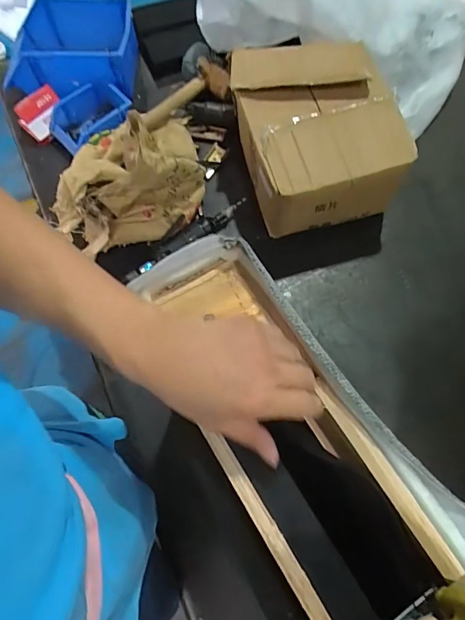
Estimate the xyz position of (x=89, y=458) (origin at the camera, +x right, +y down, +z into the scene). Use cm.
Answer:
(-14.3, 14.8, 42.0)

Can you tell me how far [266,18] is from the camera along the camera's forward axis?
3.033 ft

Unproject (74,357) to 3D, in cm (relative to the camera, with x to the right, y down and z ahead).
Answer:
(-50.7, 15.1, 134.5)

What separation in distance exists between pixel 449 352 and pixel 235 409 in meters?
0.684

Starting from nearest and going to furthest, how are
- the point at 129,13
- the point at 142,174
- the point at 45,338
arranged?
the point at 142,174
the point at 129,13
the point at 45,338

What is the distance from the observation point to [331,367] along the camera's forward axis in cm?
36.5

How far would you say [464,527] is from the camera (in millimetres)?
336

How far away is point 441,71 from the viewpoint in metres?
1.023

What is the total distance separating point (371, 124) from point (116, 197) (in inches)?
19.50

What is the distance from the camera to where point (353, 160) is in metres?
0.794

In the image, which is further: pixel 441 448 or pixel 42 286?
pixel 441 448

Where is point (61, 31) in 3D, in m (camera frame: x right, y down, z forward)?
(-0.398, -0.648, 0.976)

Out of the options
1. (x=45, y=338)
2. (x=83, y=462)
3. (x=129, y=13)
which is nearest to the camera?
(x=83, y=462)

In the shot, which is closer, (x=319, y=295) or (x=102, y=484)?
(x=102, y=484)

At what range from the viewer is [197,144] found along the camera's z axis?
40.95 inches

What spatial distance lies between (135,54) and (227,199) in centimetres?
45.1

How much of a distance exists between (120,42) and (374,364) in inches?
36.56

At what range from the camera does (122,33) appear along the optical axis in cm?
97.9

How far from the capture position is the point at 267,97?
82.4cm

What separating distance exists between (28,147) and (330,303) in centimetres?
82.1

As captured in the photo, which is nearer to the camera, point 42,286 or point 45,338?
point 42,286

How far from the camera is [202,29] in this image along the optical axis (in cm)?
99.8

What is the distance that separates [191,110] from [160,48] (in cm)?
20.7
